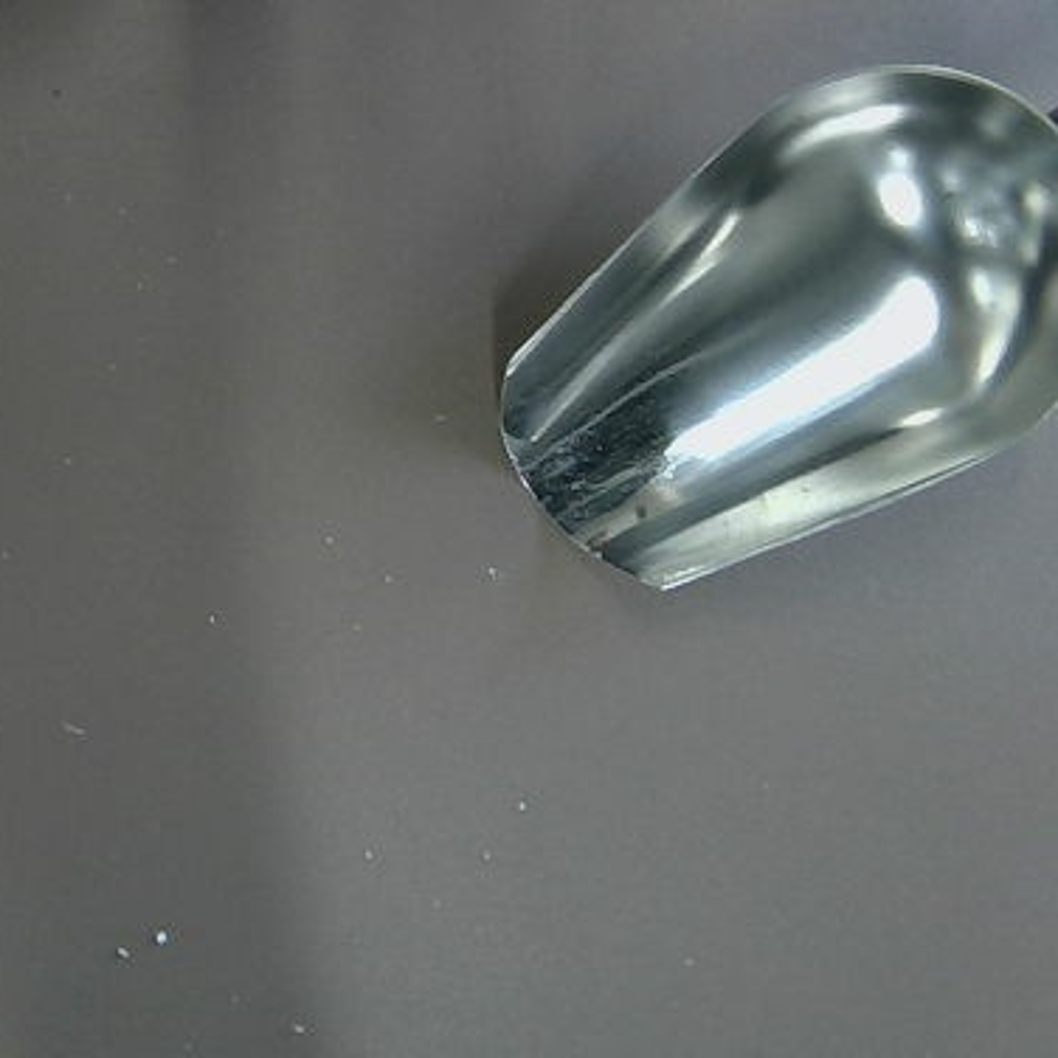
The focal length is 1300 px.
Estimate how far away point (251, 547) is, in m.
0.346
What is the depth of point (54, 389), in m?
0.344
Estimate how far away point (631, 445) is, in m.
0.329
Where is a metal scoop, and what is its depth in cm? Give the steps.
Position in the image: (808, 327)
Opposite edges: (843, 77), (997, 452)
Apparent span = √((997 − 843)² + (452 − 77)²) = 405 px
Physical span ≈ 9.8 cm
Distance = focal length × physical span ÷ apparent span = 1300 × 9.8 ÷ 405 = 31.5 cm
